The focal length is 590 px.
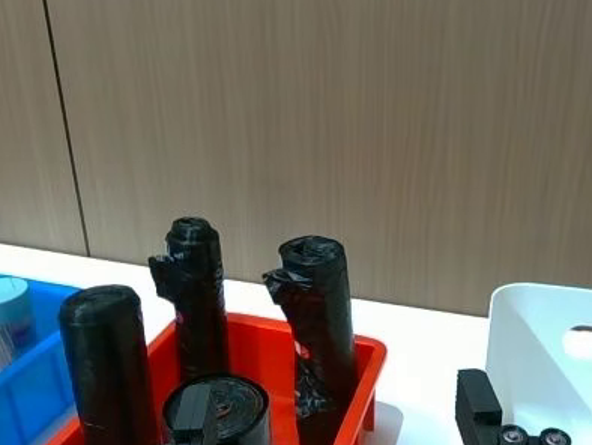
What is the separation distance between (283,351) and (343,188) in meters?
0.20

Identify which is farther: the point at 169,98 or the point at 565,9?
the point at 169,98

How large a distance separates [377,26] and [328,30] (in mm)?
48

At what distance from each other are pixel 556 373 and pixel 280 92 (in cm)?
36.1

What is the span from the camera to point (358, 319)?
2.030 feet

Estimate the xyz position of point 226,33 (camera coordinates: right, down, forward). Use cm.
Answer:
(-7.0, -19.0, 59.4)

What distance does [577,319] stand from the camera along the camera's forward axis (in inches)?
16.86

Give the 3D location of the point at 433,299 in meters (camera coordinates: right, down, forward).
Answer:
(0.146, 0.082, 0.624)

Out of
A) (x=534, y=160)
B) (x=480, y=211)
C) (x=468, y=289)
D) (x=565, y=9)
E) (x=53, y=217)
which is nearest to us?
(x=565, y=9)

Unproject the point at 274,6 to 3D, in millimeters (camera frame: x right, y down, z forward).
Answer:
(-21, -208, 567)

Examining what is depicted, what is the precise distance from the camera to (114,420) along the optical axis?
1.147 ft

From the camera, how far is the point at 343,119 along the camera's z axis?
58.3cm

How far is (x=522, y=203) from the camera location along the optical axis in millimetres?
551

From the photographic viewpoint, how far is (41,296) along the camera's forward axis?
0.54 m

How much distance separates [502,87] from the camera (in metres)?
0.52

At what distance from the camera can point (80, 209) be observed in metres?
0.74

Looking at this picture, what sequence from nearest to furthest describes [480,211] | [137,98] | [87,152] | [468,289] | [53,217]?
[480,211] < [468,289] < [137,98] < [87,152] < [53,217]

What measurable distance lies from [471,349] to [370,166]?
203 mm

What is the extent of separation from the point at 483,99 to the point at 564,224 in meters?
0.14

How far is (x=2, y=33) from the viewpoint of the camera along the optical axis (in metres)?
0.68

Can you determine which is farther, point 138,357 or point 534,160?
point 534,160

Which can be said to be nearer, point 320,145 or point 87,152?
point 320,145

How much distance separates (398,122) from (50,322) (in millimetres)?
372
